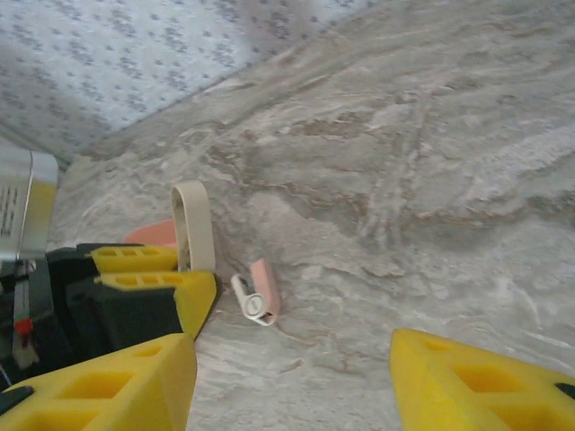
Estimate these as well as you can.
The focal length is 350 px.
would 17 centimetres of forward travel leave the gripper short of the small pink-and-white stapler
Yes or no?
yes
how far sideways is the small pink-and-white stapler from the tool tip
left 3.3 centimetres
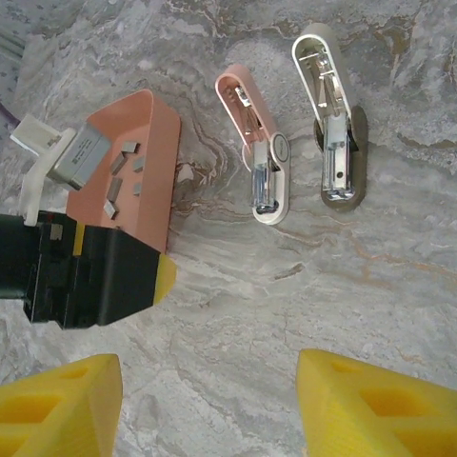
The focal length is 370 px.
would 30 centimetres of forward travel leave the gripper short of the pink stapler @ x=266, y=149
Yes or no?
no
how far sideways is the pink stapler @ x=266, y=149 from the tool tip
right 4.4 centimetres
